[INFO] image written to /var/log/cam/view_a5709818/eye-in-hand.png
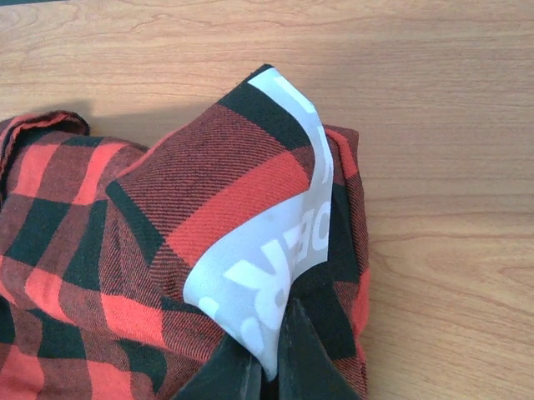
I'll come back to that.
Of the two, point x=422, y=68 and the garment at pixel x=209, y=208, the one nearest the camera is the garment at pixel x=209, y=208.
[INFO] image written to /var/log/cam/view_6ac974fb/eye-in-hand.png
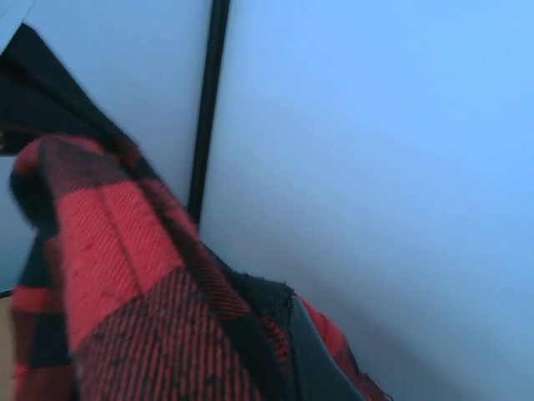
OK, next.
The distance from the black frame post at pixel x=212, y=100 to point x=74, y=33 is 295 millimeters.
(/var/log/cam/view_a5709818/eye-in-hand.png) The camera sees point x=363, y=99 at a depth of 211 millimeters.
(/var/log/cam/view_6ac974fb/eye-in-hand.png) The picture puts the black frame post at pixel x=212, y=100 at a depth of 752 millimeters.
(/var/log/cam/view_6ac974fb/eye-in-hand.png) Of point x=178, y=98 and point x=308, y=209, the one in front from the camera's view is point x=308, y=209.
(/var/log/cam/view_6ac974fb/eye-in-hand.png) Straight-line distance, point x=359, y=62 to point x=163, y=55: 397 millimeters.
